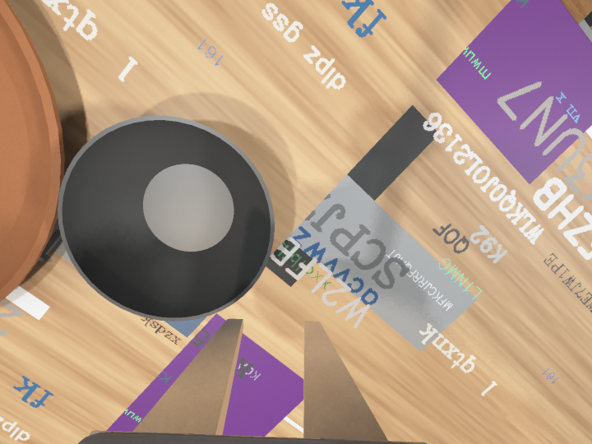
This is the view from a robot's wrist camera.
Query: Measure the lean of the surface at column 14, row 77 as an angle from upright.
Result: 73°
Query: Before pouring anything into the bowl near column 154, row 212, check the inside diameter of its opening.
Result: 10 cm
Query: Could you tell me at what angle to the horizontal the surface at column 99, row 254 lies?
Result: 63°
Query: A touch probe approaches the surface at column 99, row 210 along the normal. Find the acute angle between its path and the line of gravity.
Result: 59°
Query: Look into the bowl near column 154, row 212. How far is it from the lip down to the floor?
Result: 4 cm
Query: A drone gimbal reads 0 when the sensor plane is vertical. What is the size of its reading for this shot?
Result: 76°
